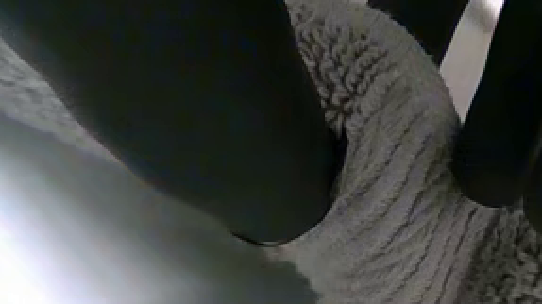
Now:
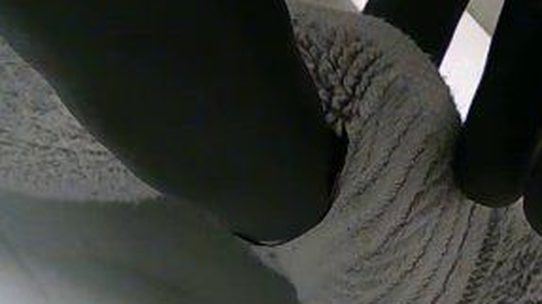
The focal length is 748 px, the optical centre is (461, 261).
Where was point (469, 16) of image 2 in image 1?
out of view
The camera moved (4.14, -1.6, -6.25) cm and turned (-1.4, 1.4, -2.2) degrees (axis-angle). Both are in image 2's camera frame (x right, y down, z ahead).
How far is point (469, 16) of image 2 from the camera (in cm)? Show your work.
Same point in image 1: out of view, so can't triangulate
Depth by eye: about 71.8 cm
